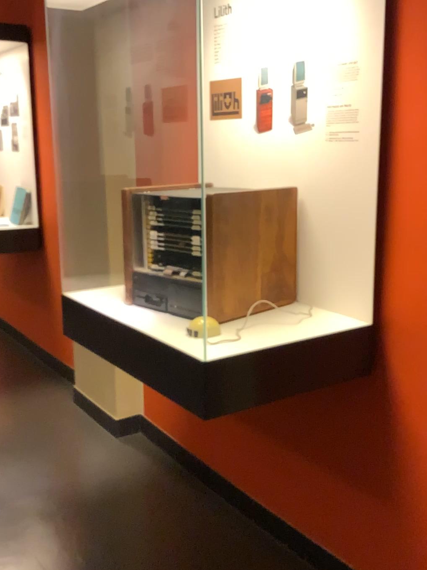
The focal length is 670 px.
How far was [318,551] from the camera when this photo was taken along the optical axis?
90.1 inches

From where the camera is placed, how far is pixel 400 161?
5.90ft

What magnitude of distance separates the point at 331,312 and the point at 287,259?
211 millimetres

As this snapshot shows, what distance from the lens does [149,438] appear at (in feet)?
10.7

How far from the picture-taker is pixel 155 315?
6.60ft

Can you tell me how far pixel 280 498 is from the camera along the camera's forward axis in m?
2.44

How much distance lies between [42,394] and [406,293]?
2.60 meters

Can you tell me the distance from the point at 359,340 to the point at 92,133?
1739 mm

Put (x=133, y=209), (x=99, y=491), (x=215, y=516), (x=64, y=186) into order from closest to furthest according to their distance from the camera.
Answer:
(x=133, y=209)
(x=215, y=516)
(x=99, y=491)
(x=64, y=186)

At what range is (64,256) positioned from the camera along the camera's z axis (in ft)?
11.5

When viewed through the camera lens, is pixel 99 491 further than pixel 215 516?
Yes

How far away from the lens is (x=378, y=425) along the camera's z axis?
6.53 ft

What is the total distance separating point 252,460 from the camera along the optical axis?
101 inches

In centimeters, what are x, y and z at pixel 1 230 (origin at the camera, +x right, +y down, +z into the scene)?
(-130, -33, 412)

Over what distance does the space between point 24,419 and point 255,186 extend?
77.7 inches

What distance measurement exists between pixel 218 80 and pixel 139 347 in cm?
108

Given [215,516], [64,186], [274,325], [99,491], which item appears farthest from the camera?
[64,186]

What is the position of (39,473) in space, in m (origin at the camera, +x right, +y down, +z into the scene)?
(-0.76, 0.82, 2.95)

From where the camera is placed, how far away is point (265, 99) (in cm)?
221

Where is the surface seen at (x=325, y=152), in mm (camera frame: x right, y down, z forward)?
(335, -398, 2008)

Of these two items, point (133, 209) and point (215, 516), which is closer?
point (133, 209)

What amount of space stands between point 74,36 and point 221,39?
1.09 metres
